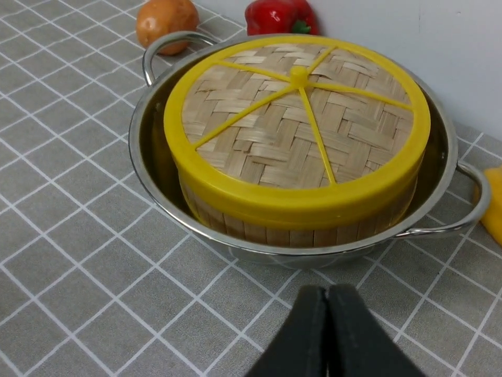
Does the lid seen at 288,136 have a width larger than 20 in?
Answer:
No
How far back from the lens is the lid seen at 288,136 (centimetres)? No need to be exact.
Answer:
37 cm
